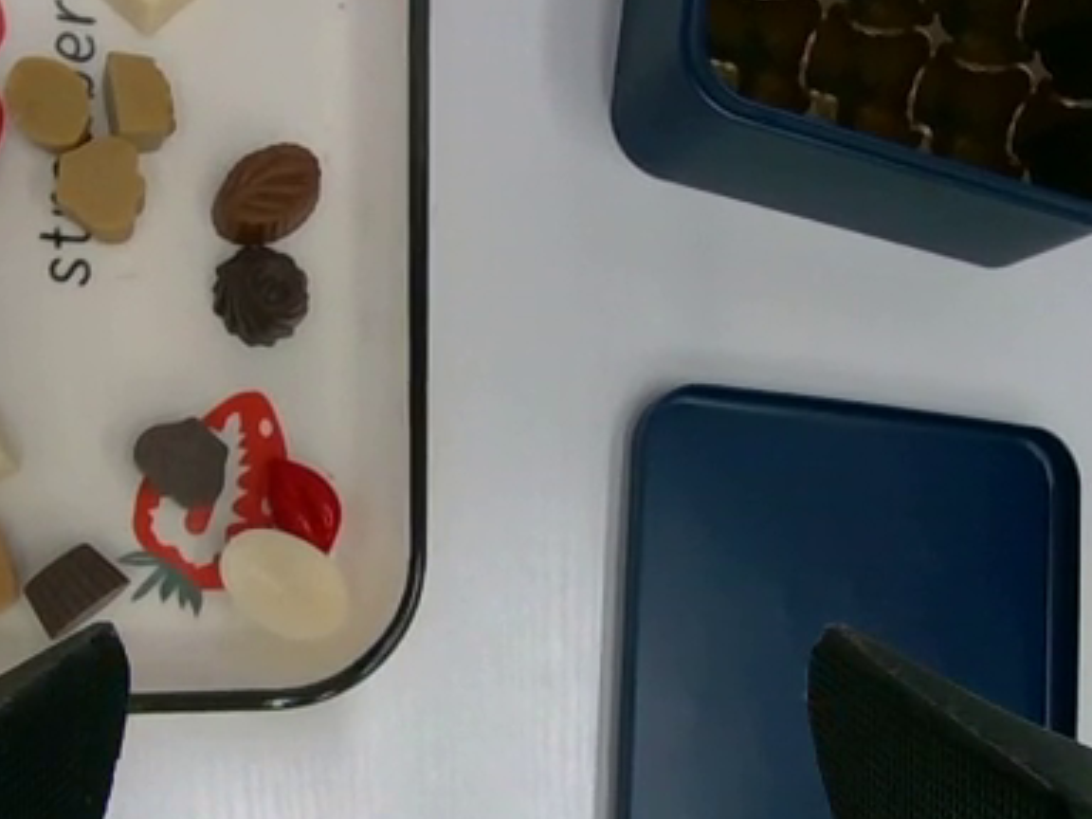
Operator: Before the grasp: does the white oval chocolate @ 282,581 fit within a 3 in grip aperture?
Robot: Yes.
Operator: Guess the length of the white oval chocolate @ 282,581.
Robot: I'd guess 1.6 in.
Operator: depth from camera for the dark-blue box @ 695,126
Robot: It's roughly 13.9 in from the lens.
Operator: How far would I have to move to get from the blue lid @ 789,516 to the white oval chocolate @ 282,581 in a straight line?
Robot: Best guess: 7.2 in.
